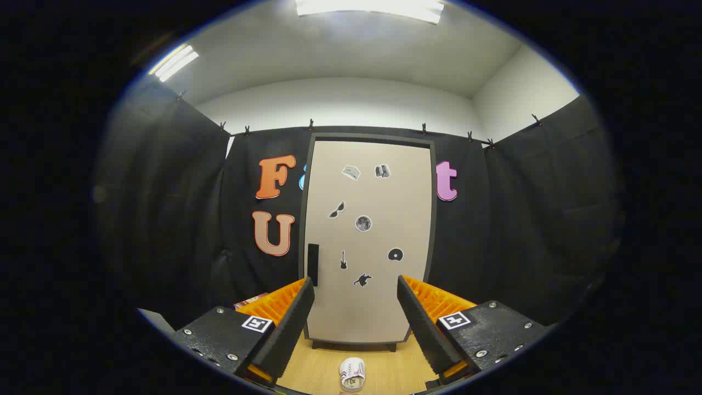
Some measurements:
Question: For the log: distance between the surface at column 394, row 153 and the pale cabinet door located at column 369, row 236?
a. 8.3 cm
b. 15.0 cm
c. 27.2 cm
Answer: c. 27.2 cm

Question: depth of the surface at column 335, row 206
a. 72.5 cm
b. 47.0 cm
Answer: b. 47.0 cm

Question: Depth check: is the pale cabinet door located at column 369, row 236 in front of the surface at column 216, row 129 from the camera's point of view?
a. No
b. Yes
Answer: b. Yes

Question: Checking: how far is the surface at column 394, row 79 from the surface at column 216, row 129?
a. 120.7 cm
b. 76.1 cm
c. 191.3 cm
Answer: c. 191.3 cm

Question: am i right that the surface at column 394, row 153 is further from camera than the surface at column 258, row 214
a. No
b. Yes
Answer: a. No

Question: Compare the depth of the surface at column 394, row 79 and the surface at column 485, row 141; which is closer to the camera?
a. the surface at column 394, row 79
b. the surface at column 485, row 141
Answer: b. the surface at column 485, row 141

Question: What's the range from the camera to the surface at column 505, row 217?
a. 145.1 cm
b. 80.6 cm
Answer: b. 80.6 cm

